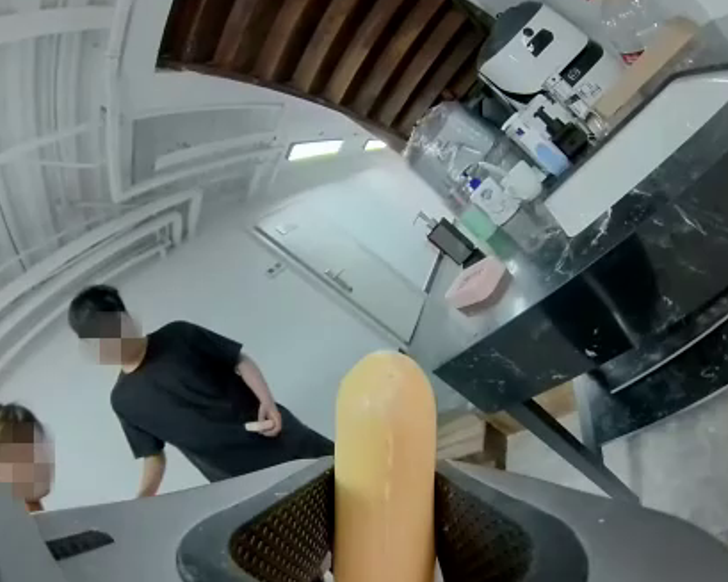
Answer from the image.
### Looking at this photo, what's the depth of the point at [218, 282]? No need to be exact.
2.04m.

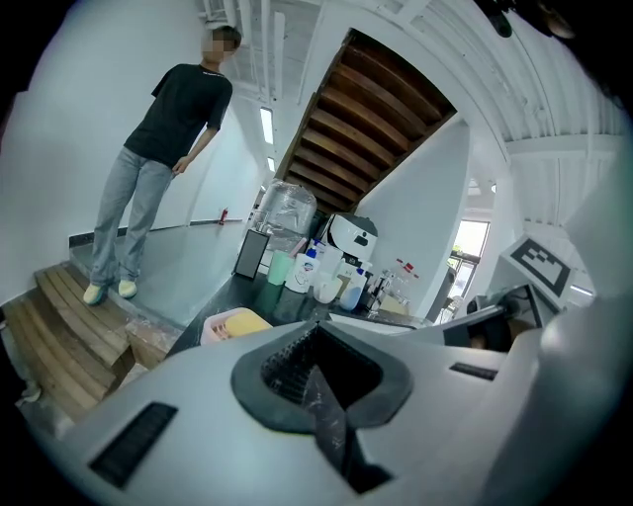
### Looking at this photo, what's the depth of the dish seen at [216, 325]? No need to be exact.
0.16m.

